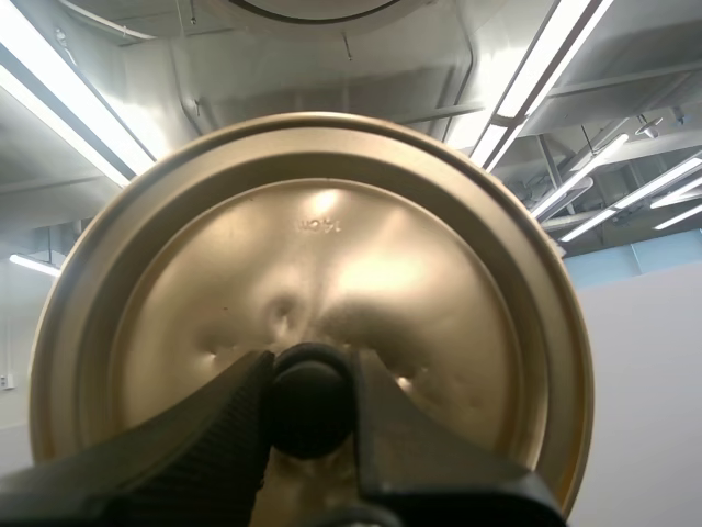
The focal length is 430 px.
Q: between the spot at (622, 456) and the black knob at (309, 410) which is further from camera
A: The spot at (622, 456), it's more distant.
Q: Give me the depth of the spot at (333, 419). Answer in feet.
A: Somewhere near 0.4 feet.
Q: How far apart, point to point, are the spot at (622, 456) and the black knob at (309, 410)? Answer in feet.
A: It comes to 1.9 feet.
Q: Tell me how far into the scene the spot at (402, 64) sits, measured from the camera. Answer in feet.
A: The spot at (402, 64) sits about 6.1 feet away.
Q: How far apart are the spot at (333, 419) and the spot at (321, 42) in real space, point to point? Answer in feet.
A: Around 6.0 feet.
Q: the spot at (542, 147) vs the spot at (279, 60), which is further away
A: The farther one is the spot at (542, 147).
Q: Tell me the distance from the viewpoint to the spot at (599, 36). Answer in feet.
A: Roughly 6.3 feet from the viewpoint.
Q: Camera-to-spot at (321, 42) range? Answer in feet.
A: Roughly 5.5 feet from the viewpoint.
